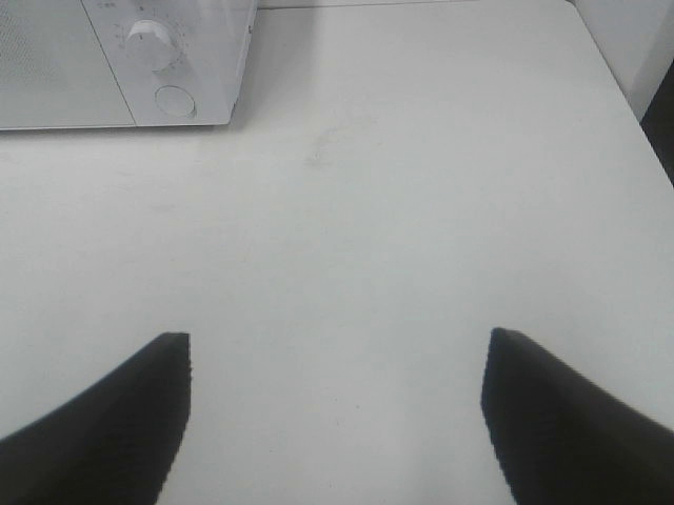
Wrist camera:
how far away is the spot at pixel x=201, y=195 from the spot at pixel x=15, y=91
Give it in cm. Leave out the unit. 19.6
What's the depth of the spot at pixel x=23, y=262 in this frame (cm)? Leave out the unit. 42.9
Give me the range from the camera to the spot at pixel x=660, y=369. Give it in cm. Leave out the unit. 34.9
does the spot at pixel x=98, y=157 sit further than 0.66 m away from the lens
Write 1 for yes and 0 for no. 0
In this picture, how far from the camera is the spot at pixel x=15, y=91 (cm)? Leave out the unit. 48.1
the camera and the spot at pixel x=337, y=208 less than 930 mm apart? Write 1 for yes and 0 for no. 1
